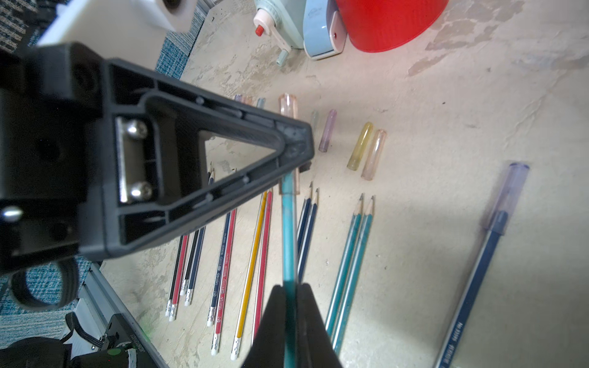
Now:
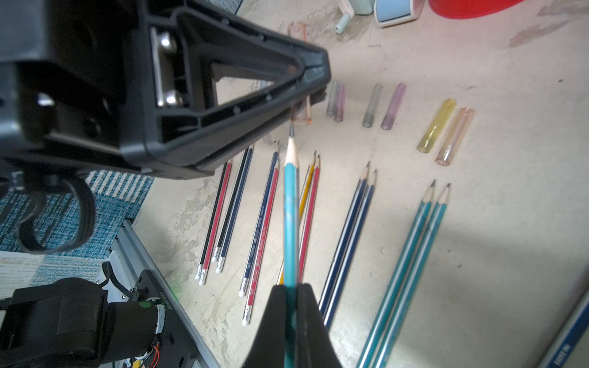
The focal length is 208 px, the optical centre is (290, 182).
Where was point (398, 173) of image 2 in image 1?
[335, 190]
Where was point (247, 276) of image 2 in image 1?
[213, 305]
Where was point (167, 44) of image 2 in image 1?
moved
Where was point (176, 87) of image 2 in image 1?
moved
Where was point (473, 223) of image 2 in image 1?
[392, 228]
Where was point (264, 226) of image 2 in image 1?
[227, 253]
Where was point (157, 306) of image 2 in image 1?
[128, 351]
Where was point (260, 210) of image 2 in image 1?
[223, 237]
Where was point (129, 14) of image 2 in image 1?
moved
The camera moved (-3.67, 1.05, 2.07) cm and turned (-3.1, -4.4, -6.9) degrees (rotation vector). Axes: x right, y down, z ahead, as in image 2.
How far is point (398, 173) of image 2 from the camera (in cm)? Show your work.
Match in image 1: (335, 190)
Lens distortion: small
Corrected for the turn = (335, 190) rotated by (3.1, 4.4, 6.9) degrees = (351, 185)
Parallax in x = 351 - 398 = -47 px
Pixels from centre = 351 - 290 = 61 px
Depth = (focal length * move right - pixels from centre * move ahead) / parallax = (208 * (-3.67) - 61 * 2.07) / (-47) = (-763.36 - 126.27) / (-47) = -889.63 / (-47) = 18.9 cm
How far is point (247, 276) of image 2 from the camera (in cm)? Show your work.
Match in image 1: (213, 305)
Lens distortion: small, but non-square pixels can throw off triangulation
Estimated depth: about 23.8 cm
